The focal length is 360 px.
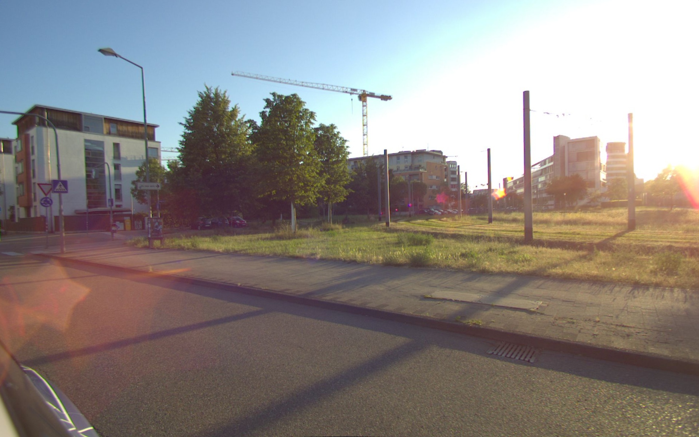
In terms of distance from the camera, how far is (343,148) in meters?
29.2

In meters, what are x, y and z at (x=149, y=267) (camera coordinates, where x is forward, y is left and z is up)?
(10.43, 5.58, -1.39)

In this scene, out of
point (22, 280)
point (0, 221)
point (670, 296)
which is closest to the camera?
point (670, 296)

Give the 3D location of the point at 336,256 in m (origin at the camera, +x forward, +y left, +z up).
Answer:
(10.87, 0.21, -1.15)

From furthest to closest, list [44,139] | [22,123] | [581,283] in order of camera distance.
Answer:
1. [22,123]
2. [44,139]
3. [581,283]

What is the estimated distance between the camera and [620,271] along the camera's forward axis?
741 cm

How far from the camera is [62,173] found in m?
45.0

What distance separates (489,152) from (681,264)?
79.6 feet

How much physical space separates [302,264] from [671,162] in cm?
8421

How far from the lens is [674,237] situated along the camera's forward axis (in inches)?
581

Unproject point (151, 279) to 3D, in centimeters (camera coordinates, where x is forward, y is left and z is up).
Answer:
(947, 501, -158)

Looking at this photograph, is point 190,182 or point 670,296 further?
point 190,182

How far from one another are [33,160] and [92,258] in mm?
42018

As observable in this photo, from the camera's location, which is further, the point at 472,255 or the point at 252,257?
the point at 252,257

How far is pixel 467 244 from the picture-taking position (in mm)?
14756

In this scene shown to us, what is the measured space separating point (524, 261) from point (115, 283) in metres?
10.5

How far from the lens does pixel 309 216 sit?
74671 millimetres

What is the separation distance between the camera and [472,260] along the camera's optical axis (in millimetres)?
9026

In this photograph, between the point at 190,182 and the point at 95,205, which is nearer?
the point at 190,182

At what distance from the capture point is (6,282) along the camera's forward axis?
9.38 metres

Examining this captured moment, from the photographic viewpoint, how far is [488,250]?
12.9 metres

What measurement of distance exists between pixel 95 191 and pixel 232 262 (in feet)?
155

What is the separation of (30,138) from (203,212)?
35182 mm
